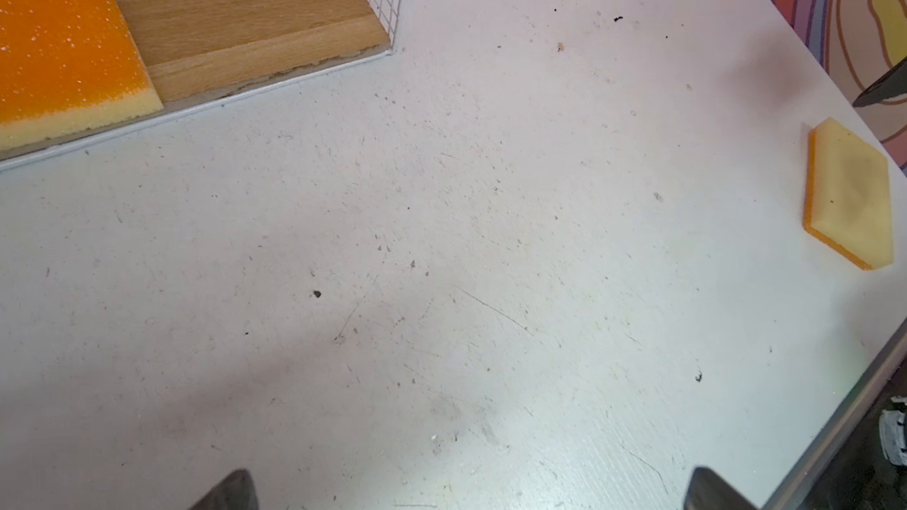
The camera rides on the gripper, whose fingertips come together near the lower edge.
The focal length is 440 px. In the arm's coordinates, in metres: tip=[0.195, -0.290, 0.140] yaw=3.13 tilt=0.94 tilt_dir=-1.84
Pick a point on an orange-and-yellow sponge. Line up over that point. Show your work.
Orange-and-yellow sponge: at (38, 58)
Where the gripper would land: (376, 481)
Gap right in the image ≈ -0.169 m
Gap up in the image ≈ 0.163 m
Image right, in the arm's axes = (cos(yaw), sin(yaw)) = (cos(3.13), sin(3.13)) = (-1.000, 0.012)
Image up, in the arm's axes = (-sin(yaw), cos(yaw)) = (-0.012, -1.000)
Move = gap right × image right + gap up × image up = -0.169 × (-1.000, 0.012) + 0.163 × (-0.012, -1.000) = (0.167, -0.165) m
New position = tip + move = (0.195, -0.290) + (0.167, -0.165) = (0.362, -0.455) m
Length of the move = √(0.167² + (-0.165)²) = 0.235 m
Already lined up (within 0.02 m)? 0.235 ≥ 0.02, so no
